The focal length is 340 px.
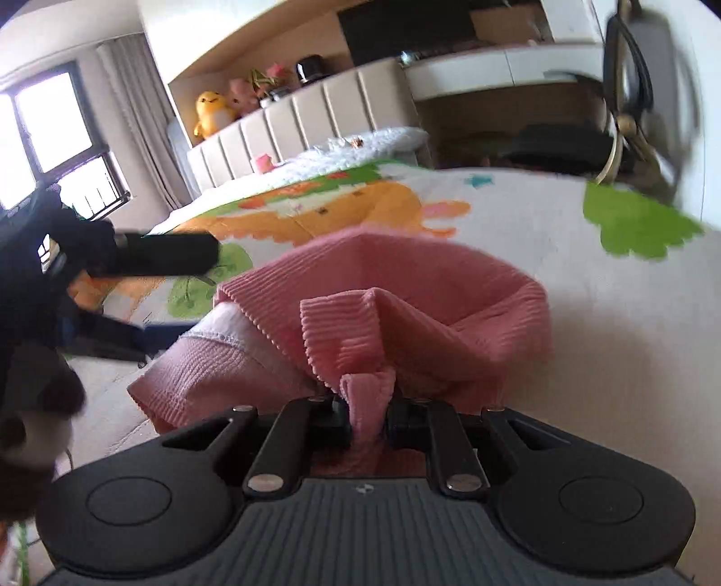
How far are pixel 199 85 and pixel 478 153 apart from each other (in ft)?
6.075

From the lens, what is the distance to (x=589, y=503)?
0.045 metres

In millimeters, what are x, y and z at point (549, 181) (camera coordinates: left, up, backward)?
(-242, 171, -383)

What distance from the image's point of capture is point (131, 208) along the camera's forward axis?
204.9 cm

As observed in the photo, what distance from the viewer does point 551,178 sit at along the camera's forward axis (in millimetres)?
388

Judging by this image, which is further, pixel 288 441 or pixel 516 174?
pixel 516 174

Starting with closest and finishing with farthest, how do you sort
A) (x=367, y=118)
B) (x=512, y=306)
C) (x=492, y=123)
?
(x=512, y=306) → (x=367, y=118) → (x=492, y=123)

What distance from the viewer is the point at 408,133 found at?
1178mm

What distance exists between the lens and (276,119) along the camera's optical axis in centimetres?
149.0

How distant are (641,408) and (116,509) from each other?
0.213 meters

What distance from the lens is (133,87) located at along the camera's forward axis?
173.9 cm

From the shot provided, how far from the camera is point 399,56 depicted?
1321mm

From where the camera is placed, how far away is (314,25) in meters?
1.483

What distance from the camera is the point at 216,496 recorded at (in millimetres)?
51

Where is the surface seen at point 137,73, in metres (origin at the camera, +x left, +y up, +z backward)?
(1.844, 1.879, -1.716)

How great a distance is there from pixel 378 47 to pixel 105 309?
178.0cm

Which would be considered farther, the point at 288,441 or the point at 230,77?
the point at 230,77

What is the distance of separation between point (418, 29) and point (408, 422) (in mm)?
1950

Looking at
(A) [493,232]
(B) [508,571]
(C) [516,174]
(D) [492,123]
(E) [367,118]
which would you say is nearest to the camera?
(B) [508,571]

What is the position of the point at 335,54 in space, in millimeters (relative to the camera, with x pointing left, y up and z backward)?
(200, 1524, -1598)

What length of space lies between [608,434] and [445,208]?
0.333 m

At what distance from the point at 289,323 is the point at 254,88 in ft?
7.353
